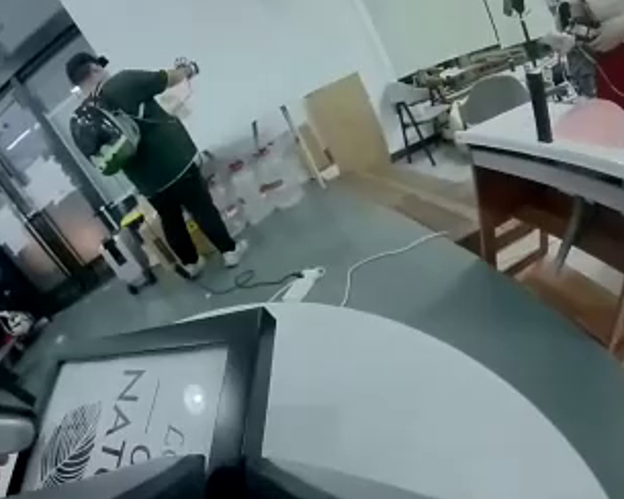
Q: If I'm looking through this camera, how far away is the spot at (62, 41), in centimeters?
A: about 223.6 centimeters
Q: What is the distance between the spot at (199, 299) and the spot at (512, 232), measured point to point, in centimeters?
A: about 177.7 centimeters
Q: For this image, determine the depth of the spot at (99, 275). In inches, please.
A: about 124.4 inches
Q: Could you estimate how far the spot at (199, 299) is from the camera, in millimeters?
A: about 1839 millimeters
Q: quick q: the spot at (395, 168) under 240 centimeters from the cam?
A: nope
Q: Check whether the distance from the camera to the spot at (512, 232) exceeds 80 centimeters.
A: yep
